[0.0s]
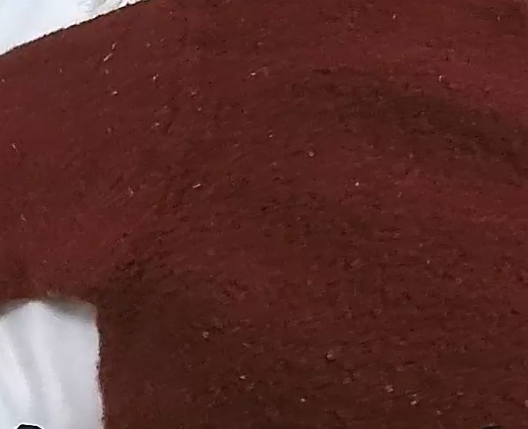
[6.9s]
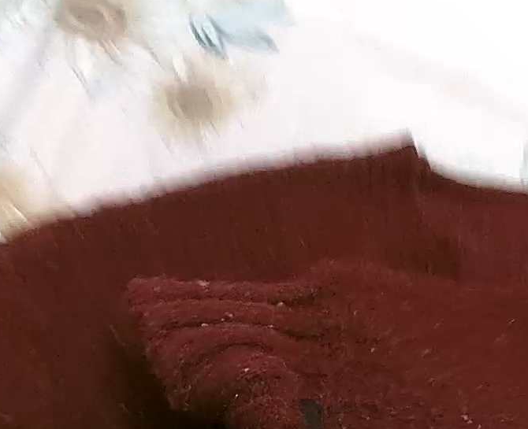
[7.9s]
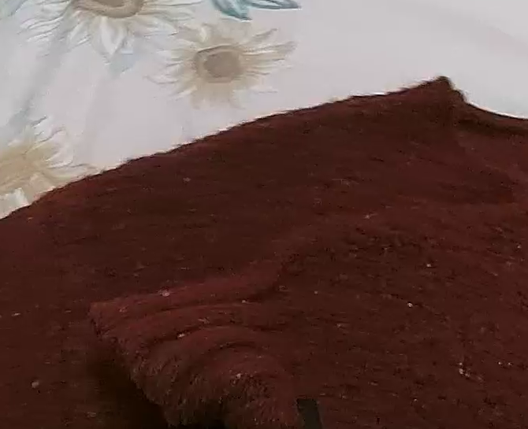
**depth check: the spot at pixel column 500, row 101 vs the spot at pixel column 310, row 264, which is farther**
the spot at pixel column 500, row 101

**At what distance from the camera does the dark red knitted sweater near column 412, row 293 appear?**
15.0 cm

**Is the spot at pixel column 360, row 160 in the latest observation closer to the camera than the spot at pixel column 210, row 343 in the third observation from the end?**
no

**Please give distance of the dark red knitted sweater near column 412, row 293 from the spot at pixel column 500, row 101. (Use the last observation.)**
13.8 cm

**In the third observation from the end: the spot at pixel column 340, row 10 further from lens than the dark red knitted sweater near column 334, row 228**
yes

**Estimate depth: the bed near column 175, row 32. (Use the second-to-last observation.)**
28.8 cm

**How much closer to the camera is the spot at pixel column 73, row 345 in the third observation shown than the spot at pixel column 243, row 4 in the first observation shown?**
8.6 cm

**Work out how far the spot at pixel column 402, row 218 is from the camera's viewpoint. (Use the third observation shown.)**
16.8 cm

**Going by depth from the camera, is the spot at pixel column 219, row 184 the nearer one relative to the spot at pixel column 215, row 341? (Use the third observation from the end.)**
no

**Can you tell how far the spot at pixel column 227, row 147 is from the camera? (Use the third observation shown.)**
18.7 cm

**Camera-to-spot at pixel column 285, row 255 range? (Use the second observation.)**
18.2 cm

